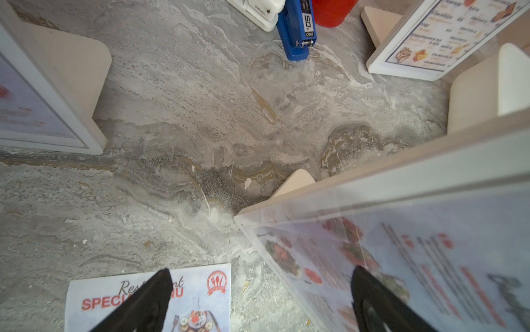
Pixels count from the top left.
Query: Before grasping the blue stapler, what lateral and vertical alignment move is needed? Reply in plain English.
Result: Lining up the fingers on the blue stapler means moving them 1.7 in to the right and 5.2 in up.
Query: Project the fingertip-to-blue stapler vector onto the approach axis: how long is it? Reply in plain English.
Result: The along-axis distance from the fingertips to the blue stapler works out to 8.3 in.
